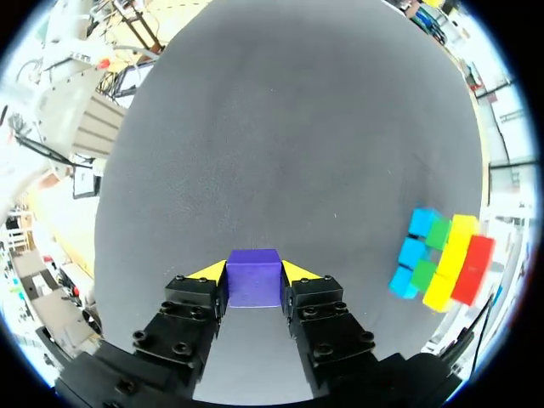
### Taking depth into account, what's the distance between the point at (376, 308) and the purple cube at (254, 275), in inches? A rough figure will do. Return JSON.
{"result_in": 7}

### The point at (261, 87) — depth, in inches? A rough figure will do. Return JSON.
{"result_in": 6}

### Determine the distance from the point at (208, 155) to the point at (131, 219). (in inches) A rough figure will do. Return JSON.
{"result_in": 4}

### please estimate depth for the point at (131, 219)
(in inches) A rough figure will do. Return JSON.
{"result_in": 6}

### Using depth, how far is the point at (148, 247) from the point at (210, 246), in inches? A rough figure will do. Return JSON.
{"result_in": 3}

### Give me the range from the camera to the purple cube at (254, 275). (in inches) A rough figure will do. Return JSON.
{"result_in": 4}

